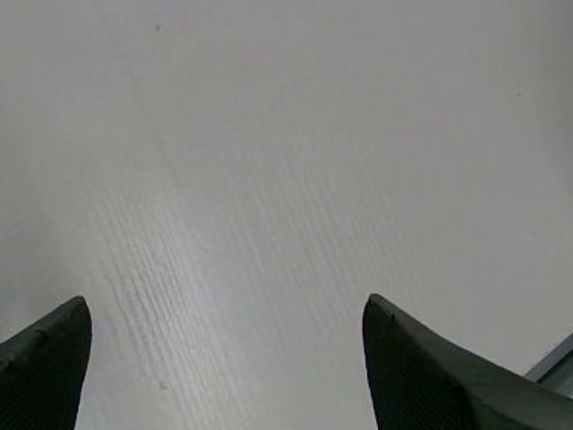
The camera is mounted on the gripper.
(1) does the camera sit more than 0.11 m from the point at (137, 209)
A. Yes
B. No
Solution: A.
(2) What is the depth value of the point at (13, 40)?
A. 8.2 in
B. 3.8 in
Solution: A.
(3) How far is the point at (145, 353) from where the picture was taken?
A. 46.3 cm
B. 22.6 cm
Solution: B.
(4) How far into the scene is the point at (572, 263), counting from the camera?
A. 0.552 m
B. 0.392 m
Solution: B.
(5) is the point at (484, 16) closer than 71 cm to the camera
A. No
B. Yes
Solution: B.
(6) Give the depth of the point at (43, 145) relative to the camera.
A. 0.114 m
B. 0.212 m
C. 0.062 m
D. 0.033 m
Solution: B.
